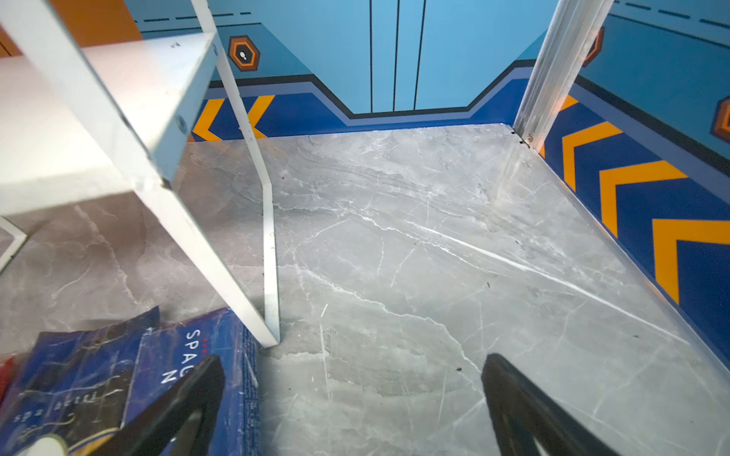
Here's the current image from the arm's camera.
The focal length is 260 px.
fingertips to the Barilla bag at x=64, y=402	19 centimetres left; 8 centimetres down; 3 centimetres forward
